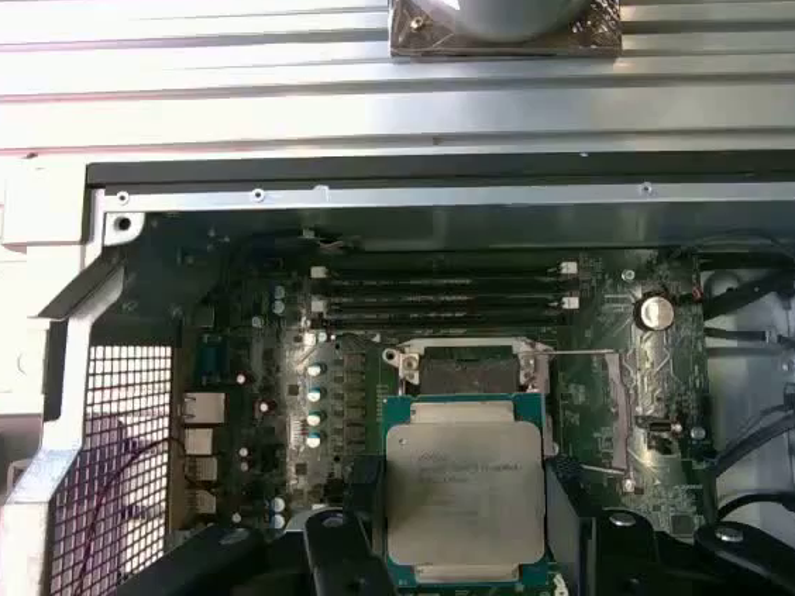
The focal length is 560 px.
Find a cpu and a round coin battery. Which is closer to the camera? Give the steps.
Cpu: pixel (464, 492), depth ≈ 15.2 cm
Round coin battery: pixel (658, 309), depth ≈ 33.4 cm
Comparison: 15.2 < 33.4
Closer: cpu
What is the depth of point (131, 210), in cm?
20.2
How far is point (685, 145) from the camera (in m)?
0.371
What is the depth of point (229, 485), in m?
0.324
